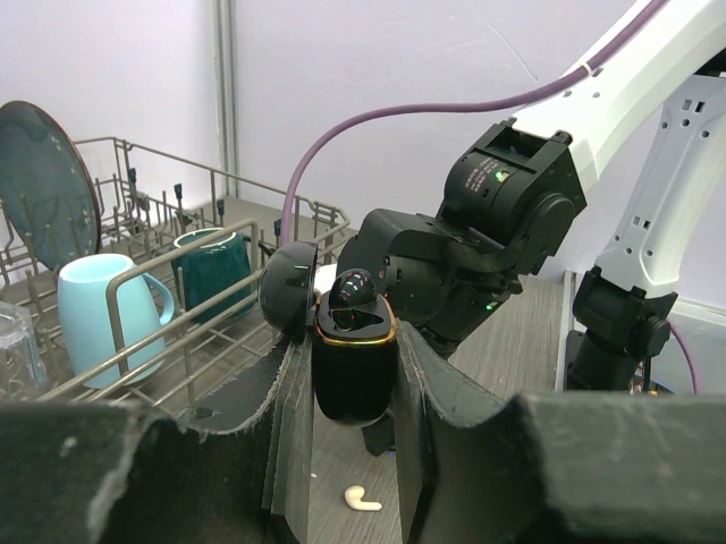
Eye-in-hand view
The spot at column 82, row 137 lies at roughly 68cm from the camera.
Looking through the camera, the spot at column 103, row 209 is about 72cm away.
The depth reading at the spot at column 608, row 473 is 3cm.
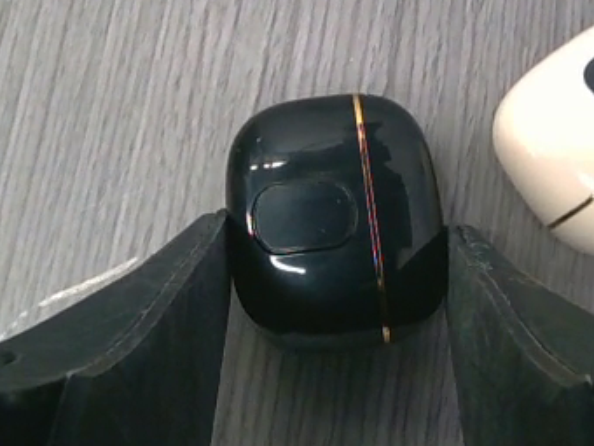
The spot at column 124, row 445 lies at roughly 8cm from the camera.
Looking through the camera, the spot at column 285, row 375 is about 15cm away.
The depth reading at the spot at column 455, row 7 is 16cm.
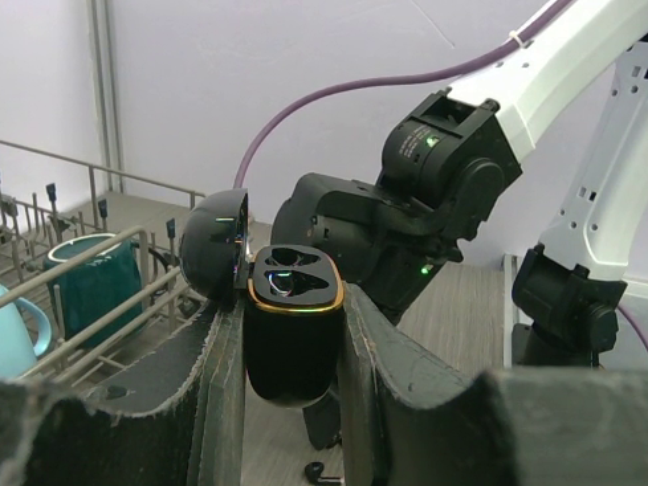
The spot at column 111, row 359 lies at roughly 52cm from the camera.
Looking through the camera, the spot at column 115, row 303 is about 49cm away.
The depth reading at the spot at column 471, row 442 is 4cm.
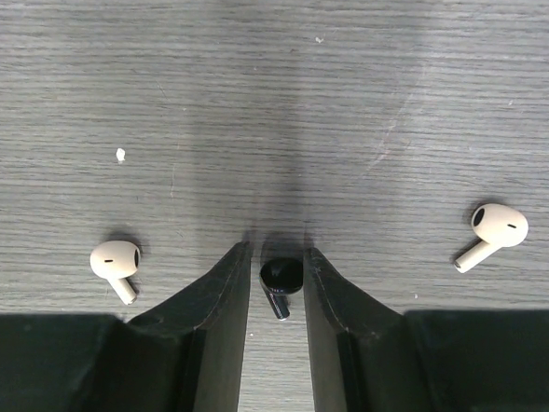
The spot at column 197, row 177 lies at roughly 14cm from the camera.
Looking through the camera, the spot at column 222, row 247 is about 15cm away.
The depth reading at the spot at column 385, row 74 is 12cm.
